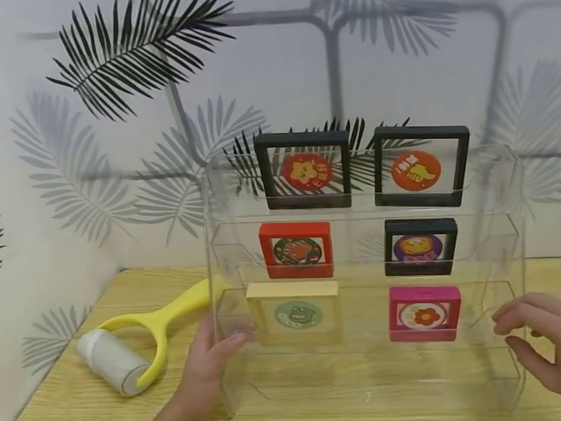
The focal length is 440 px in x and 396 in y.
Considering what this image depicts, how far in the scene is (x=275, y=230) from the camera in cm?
44.8

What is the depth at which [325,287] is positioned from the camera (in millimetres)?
418

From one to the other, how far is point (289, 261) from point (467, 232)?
307 mm

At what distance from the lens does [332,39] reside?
0.507 m

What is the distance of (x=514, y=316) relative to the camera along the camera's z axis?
34.5 centimetres

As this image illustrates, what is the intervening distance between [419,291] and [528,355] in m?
0.116

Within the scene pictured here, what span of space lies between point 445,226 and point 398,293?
0.288 ft

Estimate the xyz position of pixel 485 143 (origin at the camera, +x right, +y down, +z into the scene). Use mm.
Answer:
(268, -98, 555)

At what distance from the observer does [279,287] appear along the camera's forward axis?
0.429m

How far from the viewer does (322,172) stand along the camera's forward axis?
1.479 feet

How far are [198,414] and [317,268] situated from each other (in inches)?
7.73

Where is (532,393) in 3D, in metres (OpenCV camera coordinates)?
(0.276, 0.223, 0.443)

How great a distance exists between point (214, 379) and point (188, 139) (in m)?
0.334

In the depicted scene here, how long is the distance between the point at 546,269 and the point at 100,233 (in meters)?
0.672

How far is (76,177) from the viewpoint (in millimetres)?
656

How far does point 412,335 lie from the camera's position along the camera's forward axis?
1.461ft

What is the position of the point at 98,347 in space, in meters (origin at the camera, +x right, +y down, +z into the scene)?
(-0.215, 0.183, 0.559)

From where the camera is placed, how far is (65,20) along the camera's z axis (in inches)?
21.24
